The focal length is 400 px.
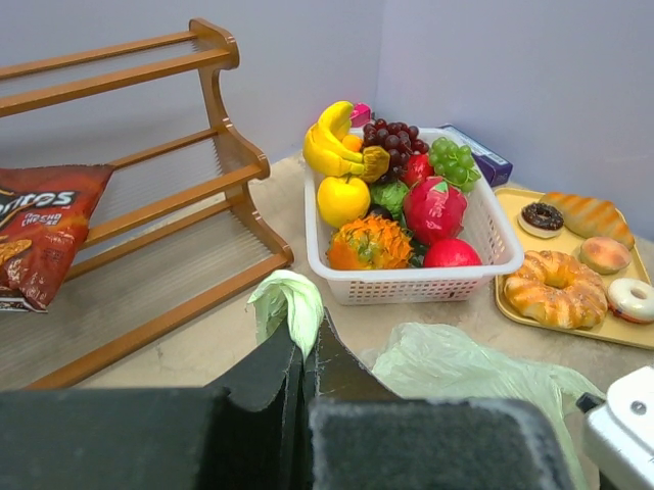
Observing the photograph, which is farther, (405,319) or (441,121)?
(441,121)

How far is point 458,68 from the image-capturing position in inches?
31.36

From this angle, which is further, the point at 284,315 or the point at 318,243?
the point at 318,243

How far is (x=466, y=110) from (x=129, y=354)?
2.486 feet

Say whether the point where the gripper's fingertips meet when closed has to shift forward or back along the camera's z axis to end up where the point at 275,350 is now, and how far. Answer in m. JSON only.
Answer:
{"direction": "back", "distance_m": 0.045}

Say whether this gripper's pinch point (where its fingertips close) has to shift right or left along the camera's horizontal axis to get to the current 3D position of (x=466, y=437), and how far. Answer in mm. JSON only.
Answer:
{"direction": "right", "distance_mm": 19}

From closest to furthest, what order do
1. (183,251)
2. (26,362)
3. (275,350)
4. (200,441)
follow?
(200,441) → (275,350) → (26,362) → (183,251)

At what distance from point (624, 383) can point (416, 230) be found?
0.408 metres

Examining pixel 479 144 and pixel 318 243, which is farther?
pixel 479 144

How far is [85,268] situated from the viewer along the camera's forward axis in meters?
0.581

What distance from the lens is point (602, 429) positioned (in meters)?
0.166

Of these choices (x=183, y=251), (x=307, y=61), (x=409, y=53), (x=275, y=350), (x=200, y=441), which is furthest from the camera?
(x=409, y=53)

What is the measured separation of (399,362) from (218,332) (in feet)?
0.897

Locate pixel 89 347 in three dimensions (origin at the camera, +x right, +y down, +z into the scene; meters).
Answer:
(-0.311, 0.127, 0.503)

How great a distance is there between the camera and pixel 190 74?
60.2cm

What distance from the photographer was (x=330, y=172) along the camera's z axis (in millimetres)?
561

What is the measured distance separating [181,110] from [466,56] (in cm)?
54.5

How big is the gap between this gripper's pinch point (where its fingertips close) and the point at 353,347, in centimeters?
37.5

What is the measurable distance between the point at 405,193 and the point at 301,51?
13.98 inches

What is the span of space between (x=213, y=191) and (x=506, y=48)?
58.8 centimetres

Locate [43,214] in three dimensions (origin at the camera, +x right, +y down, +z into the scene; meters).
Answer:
(-0.304, -0.035, 0.412)

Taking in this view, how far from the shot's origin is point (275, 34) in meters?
0.687

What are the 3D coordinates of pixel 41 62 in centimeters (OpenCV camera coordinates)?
(-31.3, -19.9, 42.2)

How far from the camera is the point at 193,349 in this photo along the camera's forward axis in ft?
1.652

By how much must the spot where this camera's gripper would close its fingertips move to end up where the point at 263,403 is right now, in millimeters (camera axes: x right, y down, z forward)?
(-4, 3, -79)

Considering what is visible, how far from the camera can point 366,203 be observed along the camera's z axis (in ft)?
1.827

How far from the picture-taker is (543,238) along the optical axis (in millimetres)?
647
